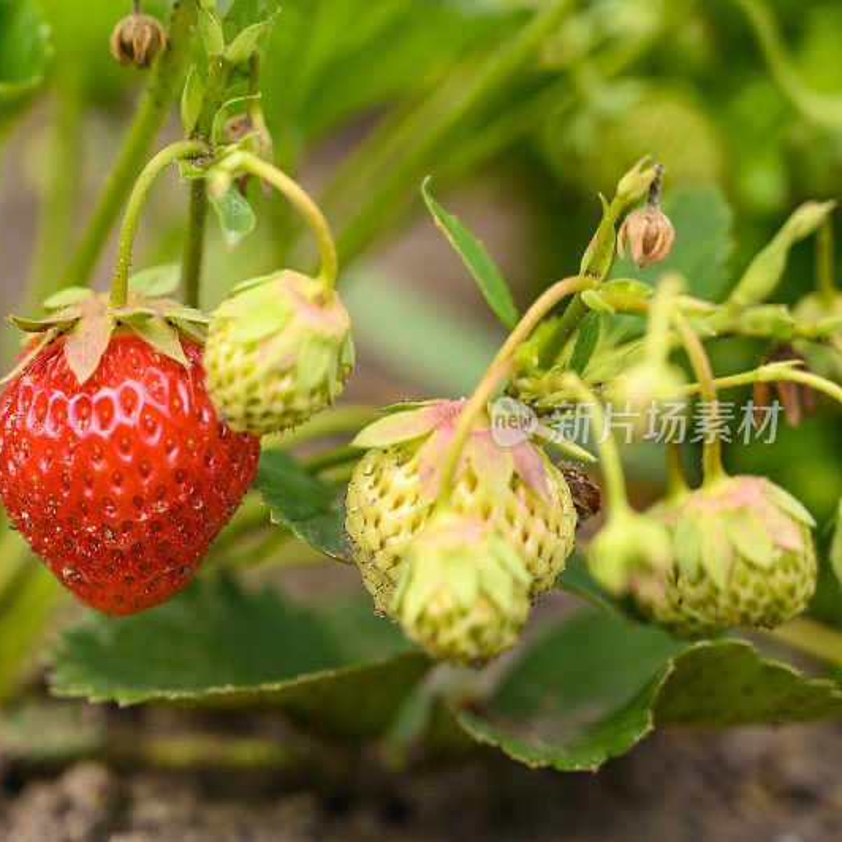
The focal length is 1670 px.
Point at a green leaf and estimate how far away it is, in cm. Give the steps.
Position in the image: (244, 657)
Edge pixels: (54, 648), (428, 667)
Apparent size = √((428 - 54)² + (667 - 648)²) = 374 px
Actual size ≈ 5.3 cm
Depth = focal length · actual size / apparent size = 1670 · 5.3 / 374 = 23.7 cm
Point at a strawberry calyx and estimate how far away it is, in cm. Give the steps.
Position in the image: (108, 318)
Edge pixels: (16, 326), (206, 315)
Apparent size = √((206 - 16)² + (326 - 315)²) = 190 px
Actual size ≈ 2.2 cm
Depth = focal length · actual size / apparent size = 1670 · 2.2 / 190 = 19.3 cm
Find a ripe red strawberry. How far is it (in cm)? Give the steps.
Position in the image: (119, 470)
Edge pixels: (62, 337), (166, 597)
Apparent size = √((166 - 62)² + (597 - 337)²) = 280 px
Actual size ≈ 3.3 cm
Depth = focal length · actual size / apparent size = 1670 · 3.3 / 280 = 19.7 cm
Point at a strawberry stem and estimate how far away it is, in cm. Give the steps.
Position in the image: (500, 374)
Edge pixels: (436, 507), (573, 276)
Apparent size = √((573 - 436)² + (507 - 276)²) = 269 px
Actual size ≈ 2.8 cm
Depth = focal length · actual size / apparent size = 1670 · 2.8 / 269 = 17.4 cm
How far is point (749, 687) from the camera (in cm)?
20.6
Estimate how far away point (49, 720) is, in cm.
25.6
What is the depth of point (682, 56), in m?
0.33
